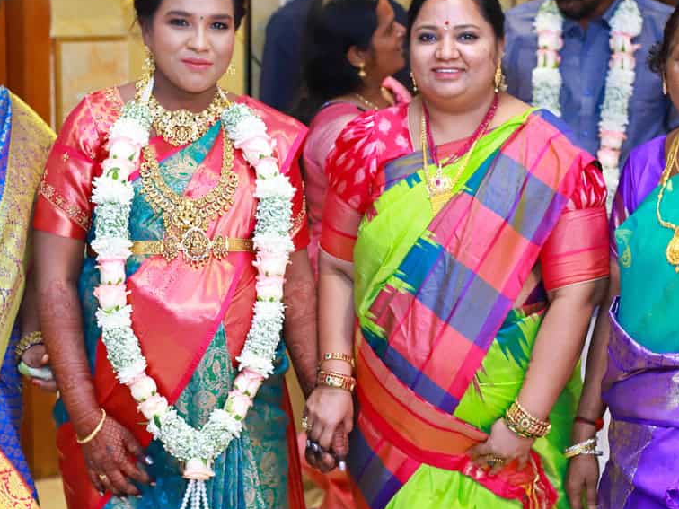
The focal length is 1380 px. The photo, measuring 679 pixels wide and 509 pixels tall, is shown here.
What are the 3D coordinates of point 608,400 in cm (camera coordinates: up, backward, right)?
(-29, -274, 53)

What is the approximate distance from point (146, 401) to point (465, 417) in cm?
64

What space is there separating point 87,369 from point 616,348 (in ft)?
3.48

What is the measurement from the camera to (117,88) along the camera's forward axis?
9.49ft

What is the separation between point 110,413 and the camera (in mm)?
2859

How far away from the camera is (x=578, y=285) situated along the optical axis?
2.75m

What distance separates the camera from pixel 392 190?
9.28 ft

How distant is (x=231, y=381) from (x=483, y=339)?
53 cm

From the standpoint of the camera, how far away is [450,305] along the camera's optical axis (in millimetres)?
2766

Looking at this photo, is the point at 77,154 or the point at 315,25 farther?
the point at 315,25

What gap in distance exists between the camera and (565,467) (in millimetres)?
2886

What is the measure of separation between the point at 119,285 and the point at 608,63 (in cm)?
220

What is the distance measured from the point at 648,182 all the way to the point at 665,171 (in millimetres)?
39

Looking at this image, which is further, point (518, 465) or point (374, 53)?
point (374, 53)

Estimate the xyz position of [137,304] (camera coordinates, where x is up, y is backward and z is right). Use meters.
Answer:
(-0.10, -2.80, -0.41)

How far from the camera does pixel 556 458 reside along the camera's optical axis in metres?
2.88

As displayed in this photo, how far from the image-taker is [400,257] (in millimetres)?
2794

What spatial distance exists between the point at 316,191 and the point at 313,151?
119 millimetres

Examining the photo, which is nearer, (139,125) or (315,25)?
(139,125)

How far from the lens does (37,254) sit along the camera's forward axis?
2.83 m

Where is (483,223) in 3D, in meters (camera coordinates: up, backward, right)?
(0.06, -2.76, 0.29)
